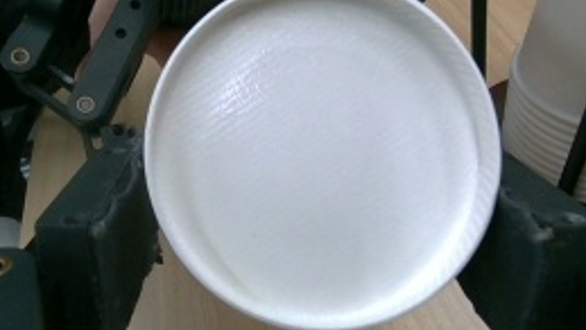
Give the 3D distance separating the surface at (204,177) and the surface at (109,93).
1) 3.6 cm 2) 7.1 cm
2
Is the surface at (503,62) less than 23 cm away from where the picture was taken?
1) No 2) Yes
1
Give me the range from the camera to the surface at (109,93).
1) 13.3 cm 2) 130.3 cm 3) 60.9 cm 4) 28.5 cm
1
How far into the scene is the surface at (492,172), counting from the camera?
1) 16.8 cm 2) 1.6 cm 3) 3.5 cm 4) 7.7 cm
4
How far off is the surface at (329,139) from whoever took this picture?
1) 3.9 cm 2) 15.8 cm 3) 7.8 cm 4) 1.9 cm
3
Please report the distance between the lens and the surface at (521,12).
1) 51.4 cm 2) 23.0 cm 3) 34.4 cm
3
